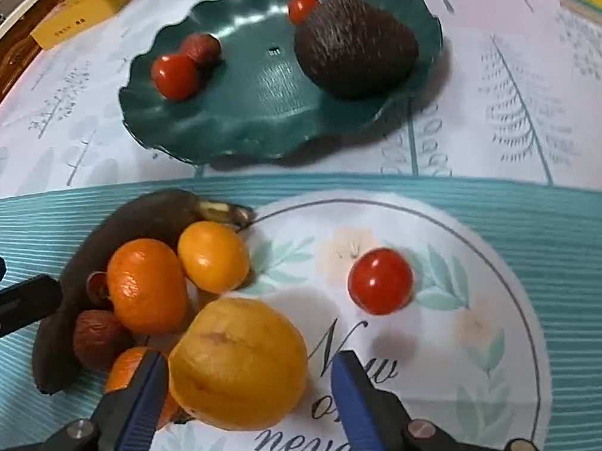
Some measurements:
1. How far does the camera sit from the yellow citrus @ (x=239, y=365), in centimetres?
Around 11.4 centimetres.
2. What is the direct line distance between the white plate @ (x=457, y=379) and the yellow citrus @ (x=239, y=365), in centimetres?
Straight line: 9.3 centimetres.
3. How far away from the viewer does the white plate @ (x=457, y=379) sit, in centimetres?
Somewhere near 12.9 centimetres.
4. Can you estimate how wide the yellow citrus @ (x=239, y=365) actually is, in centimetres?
Roughly 4.7 centimetres.
